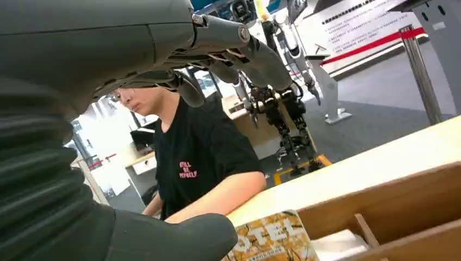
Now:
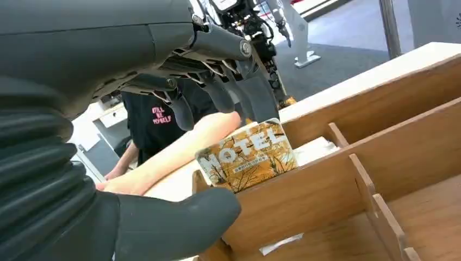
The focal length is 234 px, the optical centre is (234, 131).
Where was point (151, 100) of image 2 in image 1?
[180, 153]
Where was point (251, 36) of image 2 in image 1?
[281, 94]
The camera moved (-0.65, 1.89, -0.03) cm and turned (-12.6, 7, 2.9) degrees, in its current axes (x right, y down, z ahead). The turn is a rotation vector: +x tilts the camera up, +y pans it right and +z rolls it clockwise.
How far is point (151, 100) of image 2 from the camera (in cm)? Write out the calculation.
Same point in image 1: (180, 153)
Lens distortion: small
Without the rotation = (180, 153) rotated by (12.6, -7, -2.9) degrees = (149, 105)
Shift in y = 105 - 100 = 5 px, too small to triangulate
Estimated depth: about 67.5 cm
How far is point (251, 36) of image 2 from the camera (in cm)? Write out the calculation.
Same point in image 1: (281, 94)
Lens distortion: small
Without the rotation = (281, 94) rotated by (12.6, -7, -2.9) degrees = (250, 38)
Shift in y = 38 - 36 = 2 px, too small to triangulate
Estimated depth: about 185.1 cm
